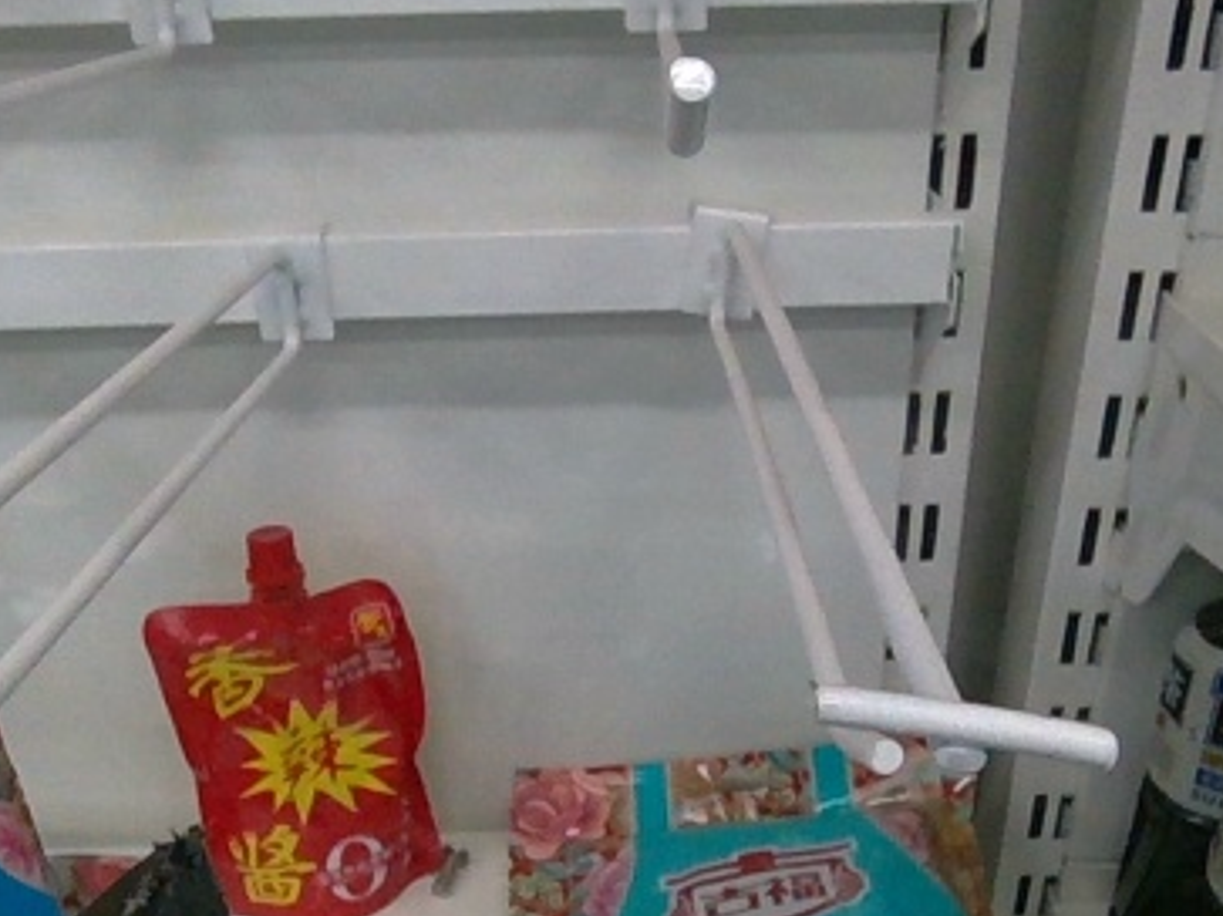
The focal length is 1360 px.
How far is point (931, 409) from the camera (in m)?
0.540
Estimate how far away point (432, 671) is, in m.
0.576
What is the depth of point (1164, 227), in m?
0.496
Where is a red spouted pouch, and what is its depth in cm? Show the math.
Location: (291, 685)
Endpoints: (188, 760), (424, 688)
Apparent size = √((424 − 188)² + (760 − 688)²) = 247 px
Actual size ≈ 9.5 cm
Depth = focal length × actual size ÷ apparent size = 1360 × 9.5 ÷ 247 = 52.3 cm
